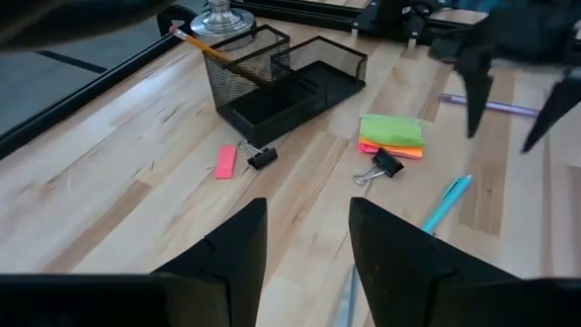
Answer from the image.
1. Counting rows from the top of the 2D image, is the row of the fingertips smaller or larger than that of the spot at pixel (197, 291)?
Smaller
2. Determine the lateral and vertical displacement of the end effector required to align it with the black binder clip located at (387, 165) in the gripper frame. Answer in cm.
Right: 11.2cm, down: 8.3cm
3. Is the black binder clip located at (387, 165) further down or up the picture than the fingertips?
Up
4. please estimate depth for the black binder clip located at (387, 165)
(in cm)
38.0cm
